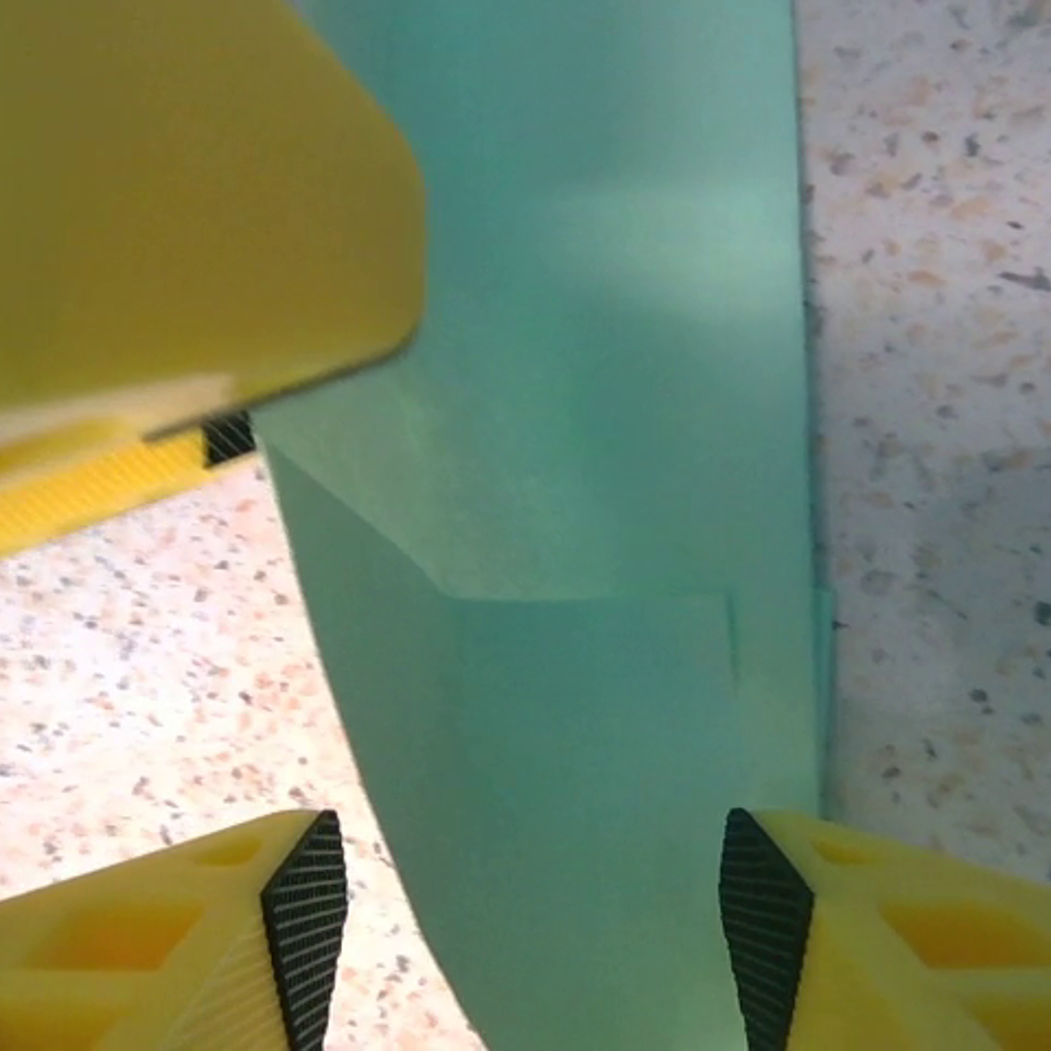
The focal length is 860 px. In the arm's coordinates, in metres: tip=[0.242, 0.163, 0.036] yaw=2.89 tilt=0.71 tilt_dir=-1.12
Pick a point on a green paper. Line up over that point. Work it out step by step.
Green paper: pixel (548, 515)
Spot straight below the gripper: (629, 797)
Gap right in the picture ≈ -0.011 m
Gap up in the picture ≈ 0.038 m
Picture right, in the arm's axes = (cos(yaw), sin(yaw)) = (cos(2.89), sin(2.89)) = (-0.969, 0.249)
Picture up, in the arm's axes = (-sin(yaw), cos(yaw)) = (-0.249, -0.969)
Move = gap right · picture right + gap up · picture up = -0.011 · (-0.969, 0.249) + 0.038 · (-0.249, -0.969) = (0.001, -0.040) m
Target = tip + move = (0.242, 0.163) + (0.001, -0.040) = (0.243, 0.123) m
Length of the move = √(0.001² + (-0.040)²) = 0.040 m
Lined up before the move (within 0.02 m)? 0.040 ≥ 0.02, so no
